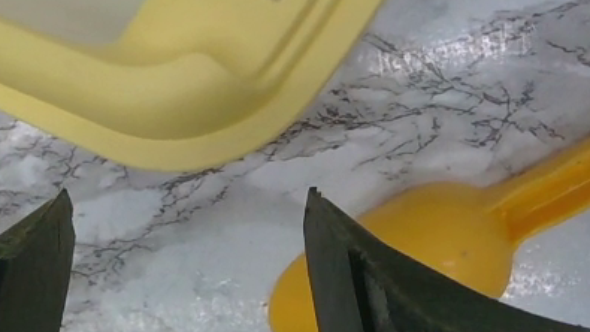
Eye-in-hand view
**Q: how far are the fingertips from the scoop located at (462, 228)? Reply in plain English.**
Distance is 14.0 cm.

